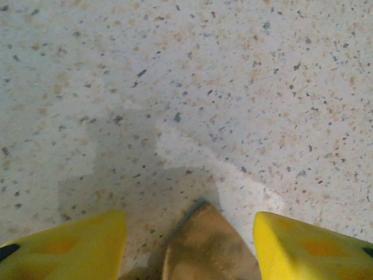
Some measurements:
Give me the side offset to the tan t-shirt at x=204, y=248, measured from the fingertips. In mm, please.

7 right

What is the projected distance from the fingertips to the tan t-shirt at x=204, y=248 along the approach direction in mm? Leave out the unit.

8

